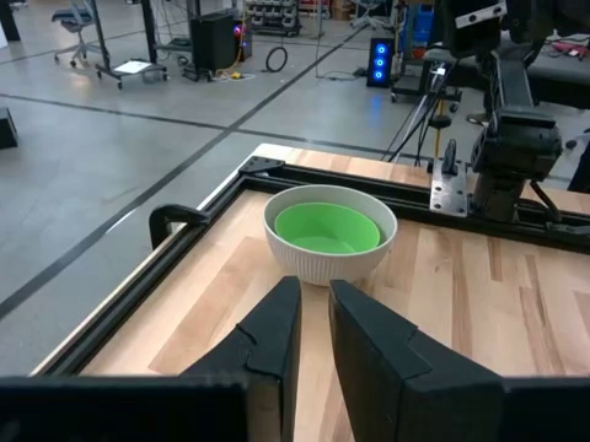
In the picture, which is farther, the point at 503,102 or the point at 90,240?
the point at 90,240

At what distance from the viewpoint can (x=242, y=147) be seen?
2.764 metres

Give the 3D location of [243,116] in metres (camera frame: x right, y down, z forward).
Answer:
(-0.423, -0.861, 3.262)

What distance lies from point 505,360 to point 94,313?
15.87 inches

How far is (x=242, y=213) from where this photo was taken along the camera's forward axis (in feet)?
1.896

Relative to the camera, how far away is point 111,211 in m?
2.084

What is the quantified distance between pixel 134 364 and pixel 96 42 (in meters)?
5.190

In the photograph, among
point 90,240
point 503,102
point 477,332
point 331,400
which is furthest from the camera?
point 90,240

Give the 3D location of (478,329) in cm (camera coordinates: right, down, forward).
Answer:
(18.8, 11.1, 41.2)

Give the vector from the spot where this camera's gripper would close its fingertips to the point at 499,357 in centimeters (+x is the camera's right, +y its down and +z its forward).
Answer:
(18.9, 11.0, 27.4)

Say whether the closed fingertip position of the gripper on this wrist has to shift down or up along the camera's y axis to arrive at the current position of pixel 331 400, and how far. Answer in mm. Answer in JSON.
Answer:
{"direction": "down", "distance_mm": 134}

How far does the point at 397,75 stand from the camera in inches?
151.58

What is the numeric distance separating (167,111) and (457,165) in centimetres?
310.5

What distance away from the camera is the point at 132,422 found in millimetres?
35

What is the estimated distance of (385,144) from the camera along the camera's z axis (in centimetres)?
284.6

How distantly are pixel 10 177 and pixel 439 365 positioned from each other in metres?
2.931

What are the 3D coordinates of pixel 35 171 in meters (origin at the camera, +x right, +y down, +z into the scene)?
(-1.654, -0.316, 2.448)

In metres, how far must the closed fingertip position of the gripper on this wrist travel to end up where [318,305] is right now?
0.332

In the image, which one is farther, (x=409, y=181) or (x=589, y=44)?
(x=589, y=44)

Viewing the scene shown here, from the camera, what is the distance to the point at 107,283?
1.642m

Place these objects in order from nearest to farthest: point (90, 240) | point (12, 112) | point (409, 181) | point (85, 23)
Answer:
point (409, 181)
point (90, 240)
point (12, 112)
point (85, 23)

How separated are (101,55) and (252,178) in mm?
4096

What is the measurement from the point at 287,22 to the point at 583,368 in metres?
5.492

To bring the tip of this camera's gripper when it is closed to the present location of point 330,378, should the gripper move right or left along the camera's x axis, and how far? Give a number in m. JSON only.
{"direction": "right", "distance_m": 0.026}

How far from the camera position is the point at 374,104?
3.551 meters

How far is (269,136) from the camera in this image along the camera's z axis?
291.0 centimetres
